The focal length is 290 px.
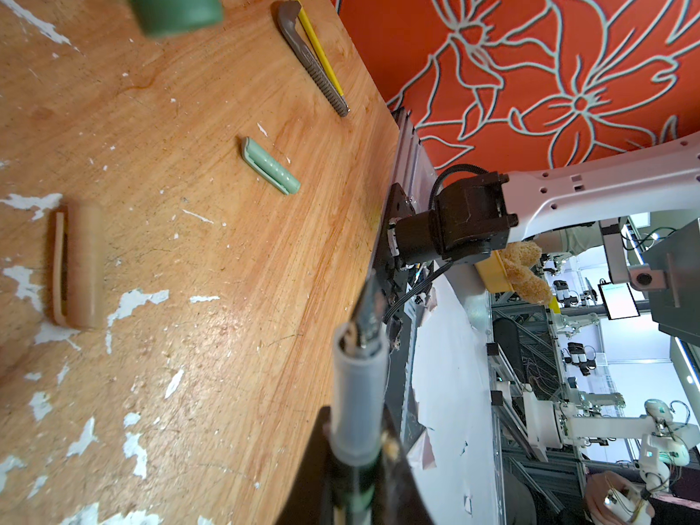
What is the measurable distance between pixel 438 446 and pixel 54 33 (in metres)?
0.52

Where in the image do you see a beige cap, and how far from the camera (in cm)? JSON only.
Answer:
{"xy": [77, 266], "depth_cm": 13.5}

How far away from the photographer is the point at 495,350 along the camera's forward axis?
732 mm

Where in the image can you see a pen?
[359, 377]

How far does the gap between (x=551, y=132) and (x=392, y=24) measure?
1.167 feet

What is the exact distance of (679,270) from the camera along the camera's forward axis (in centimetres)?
55.3

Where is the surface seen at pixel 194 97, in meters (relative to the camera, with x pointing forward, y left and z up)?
(0.209, 0.113, 0.112)

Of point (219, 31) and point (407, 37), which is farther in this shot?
point (407, 37)

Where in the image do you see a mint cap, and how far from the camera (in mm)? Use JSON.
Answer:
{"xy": [271, 173], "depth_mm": 247}

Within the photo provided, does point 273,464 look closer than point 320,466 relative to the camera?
No

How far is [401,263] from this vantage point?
1.321 feet

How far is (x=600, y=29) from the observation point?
1.441 ft

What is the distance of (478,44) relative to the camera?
488 millimetres

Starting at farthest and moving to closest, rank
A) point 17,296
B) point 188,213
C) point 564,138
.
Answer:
point 564,138, point 188,213, point 17,296

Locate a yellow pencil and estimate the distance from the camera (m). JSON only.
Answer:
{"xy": [320, 51], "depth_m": 0.349}

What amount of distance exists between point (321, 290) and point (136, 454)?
16.8cm

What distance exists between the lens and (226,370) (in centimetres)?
19.4

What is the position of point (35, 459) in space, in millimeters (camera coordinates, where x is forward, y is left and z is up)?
(122, 129, -75)

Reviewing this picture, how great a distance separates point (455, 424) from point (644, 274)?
1.705 ft

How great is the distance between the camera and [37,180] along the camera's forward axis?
136mm

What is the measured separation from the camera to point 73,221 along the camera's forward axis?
13.8 cm
